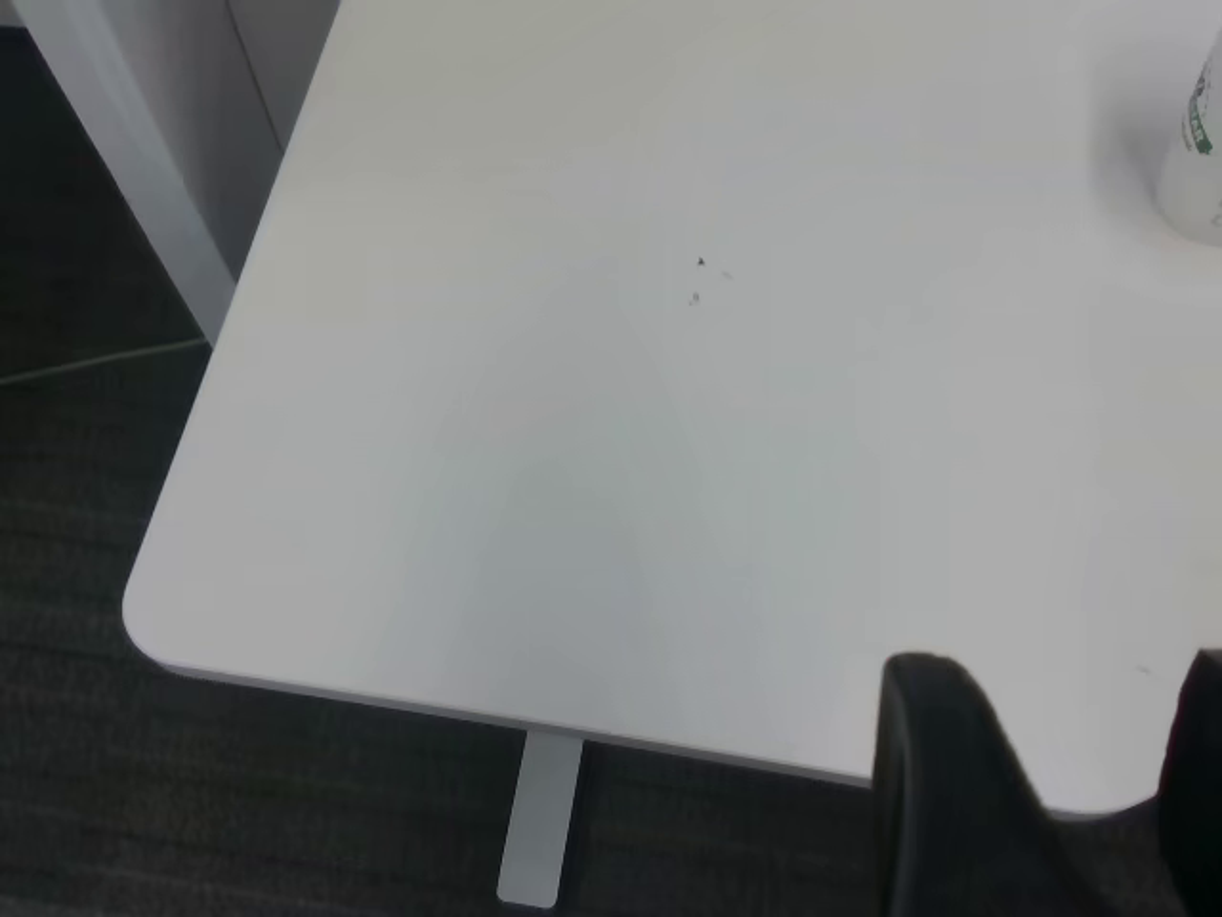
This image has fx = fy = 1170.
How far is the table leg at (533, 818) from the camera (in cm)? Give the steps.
True span ~ 6.4 cm
Endpoints: (513, 815), (568, 824)
Span in pixels = sqrt((568 - 513)**2 + (824 - 815)**2) = 56 px
Depth = focal length * true span / span in pixels = 1170 * 6.4 / 56 = 133.7 cm
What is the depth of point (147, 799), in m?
1.40
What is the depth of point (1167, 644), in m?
0.49
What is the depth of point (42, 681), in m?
1.47
